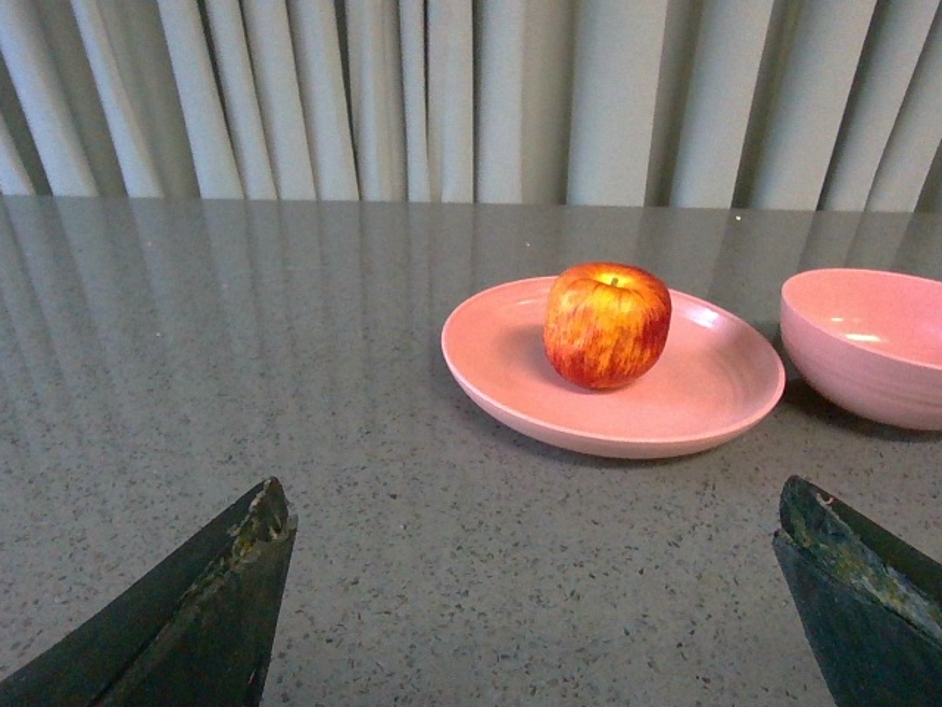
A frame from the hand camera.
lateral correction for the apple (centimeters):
right 6
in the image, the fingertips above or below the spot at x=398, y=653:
above
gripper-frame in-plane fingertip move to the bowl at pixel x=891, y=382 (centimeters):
right 20; down 8
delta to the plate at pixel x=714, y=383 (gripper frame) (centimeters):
right 14; down 12; forward 22
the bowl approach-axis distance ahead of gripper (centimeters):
16
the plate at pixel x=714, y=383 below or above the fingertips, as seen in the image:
above
